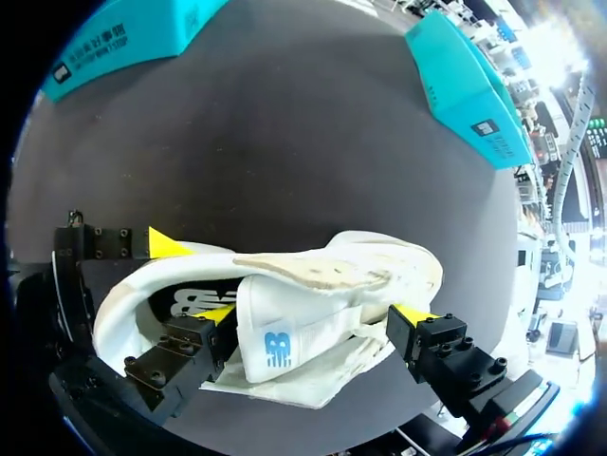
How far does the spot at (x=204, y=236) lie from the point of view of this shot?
158 mm or so.
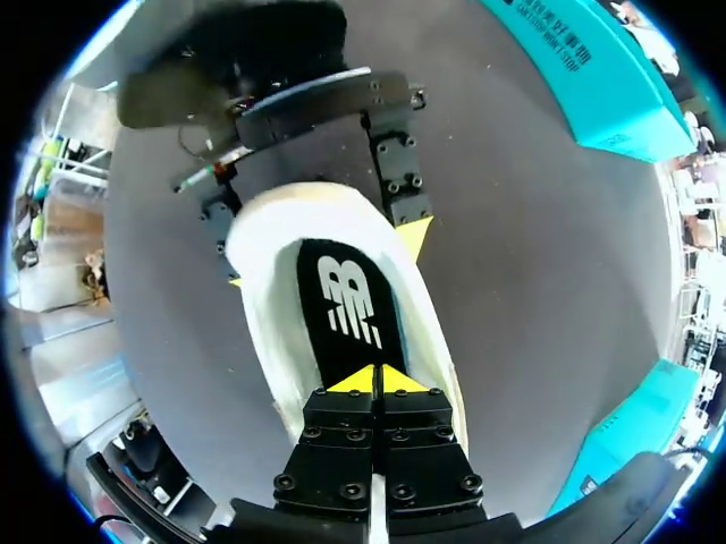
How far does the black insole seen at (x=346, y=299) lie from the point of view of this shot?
126 mm or so.
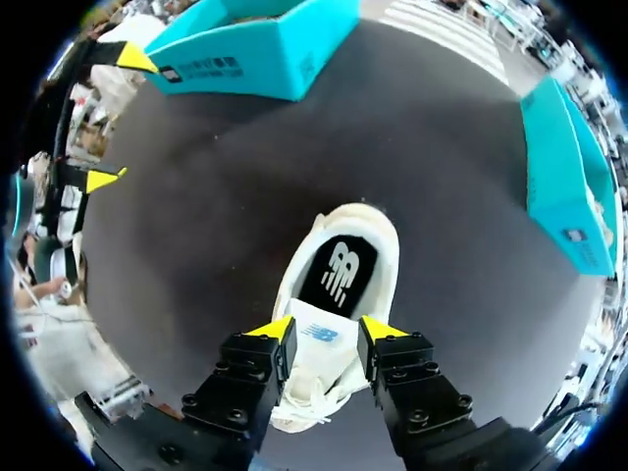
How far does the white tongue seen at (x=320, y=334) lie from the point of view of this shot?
131 mm or so.
